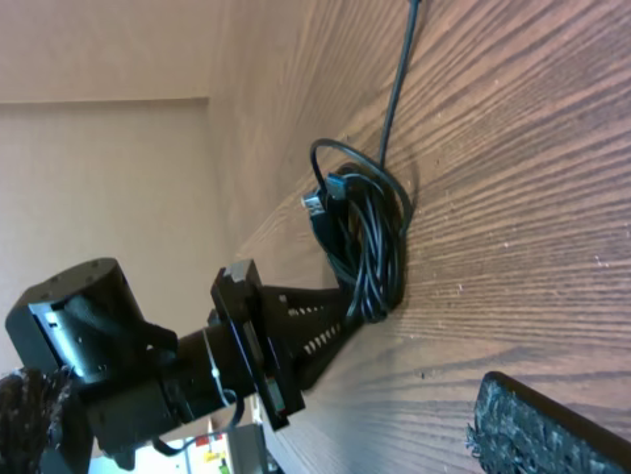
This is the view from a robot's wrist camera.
(1) Work out how much farther the point at (x=70, y=296) lies from the camera than the point at (x=560, y=277) does. Report lengths in inches.
Solution: 1.7 inches
(2) Looking at this photo, what's the depth of the point at (x=429, y=437)? Report lengths in inches.
Solution: 11.4 inches
(3) Checking: how far is the point at (x=183, y=21) from my camera right now? Report lengths in inches.
Solution: 27.9 inches
(4) What is the depth value of the point at (x=220, y=119)? Report lengths in inches.
Solution: 34.4 inches
(5) How far away from the viewer does the point at (x=83, y=317) sit? Report lengths in inches.
Solution: 8.9 inches
